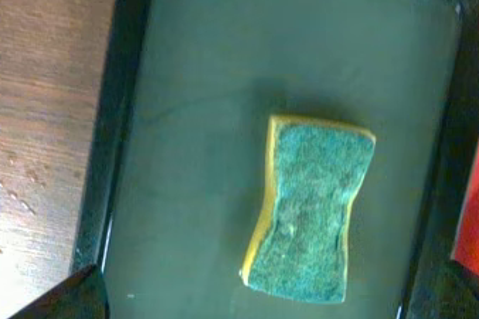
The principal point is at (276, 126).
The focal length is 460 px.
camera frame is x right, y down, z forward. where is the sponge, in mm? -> (23, 13, 239)
